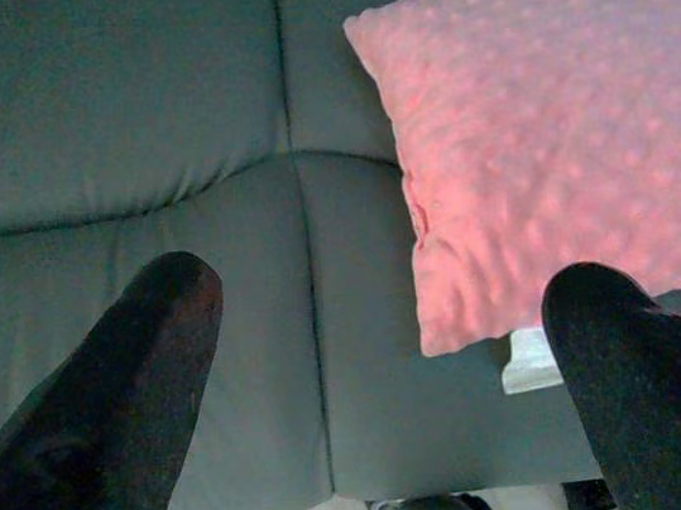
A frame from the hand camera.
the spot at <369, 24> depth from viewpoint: 0.370m
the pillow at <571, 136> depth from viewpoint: 0.297m
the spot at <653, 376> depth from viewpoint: 0.069m
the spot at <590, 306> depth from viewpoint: 0.087m
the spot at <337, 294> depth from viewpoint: 0.343m
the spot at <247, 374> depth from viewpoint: 0.327m
